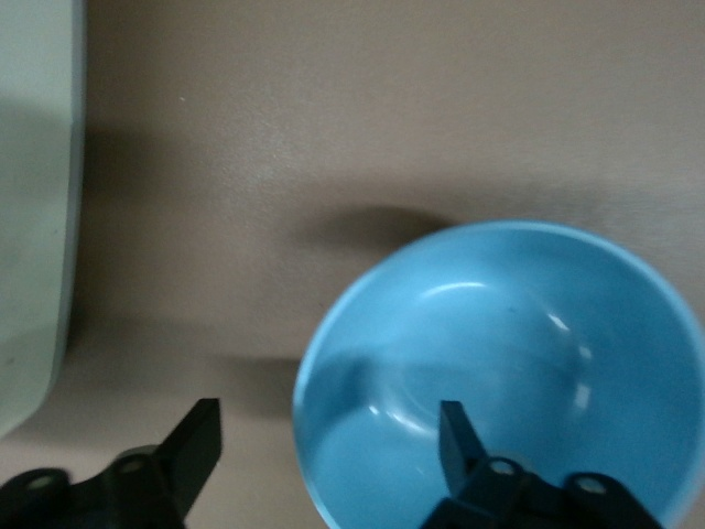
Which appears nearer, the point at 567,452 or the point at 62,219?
the point at 62,219

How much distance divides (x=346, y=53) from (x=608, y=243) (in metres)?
0.116

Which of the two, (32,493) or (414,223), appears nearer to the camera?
(32,493)

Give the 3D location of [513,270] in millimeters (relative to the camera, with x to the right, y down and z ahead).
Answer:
(60, 0, 162)

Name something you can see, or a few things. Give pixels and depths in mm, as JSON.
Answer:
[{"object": "blue bowl", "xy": [496, 353], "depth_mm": 175}]

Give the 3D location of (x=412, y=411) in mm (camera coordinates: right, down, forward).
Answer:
(24, 60, 179)

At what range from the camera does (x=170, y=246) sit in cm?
17.6

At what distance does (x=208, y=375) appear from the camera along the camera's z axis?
0.611 feet

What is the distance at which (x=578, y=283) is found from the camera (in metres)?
0.157

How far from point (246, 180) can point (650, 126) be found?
0.521 ft

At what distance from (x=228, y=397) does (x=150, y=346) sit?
0.132 feet

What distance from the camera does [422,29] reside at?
0.521ft

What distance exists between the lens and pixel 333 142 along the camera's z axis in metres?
0.167

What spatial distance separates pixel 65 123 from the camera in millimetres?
142

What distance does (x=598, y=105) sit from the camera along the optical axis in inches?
6.38

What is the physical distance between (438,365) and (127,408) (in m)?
0.140

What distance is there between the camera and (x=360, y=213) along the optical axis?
0.172 meters

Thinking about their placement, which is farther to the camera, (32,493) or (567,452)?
(567,452)
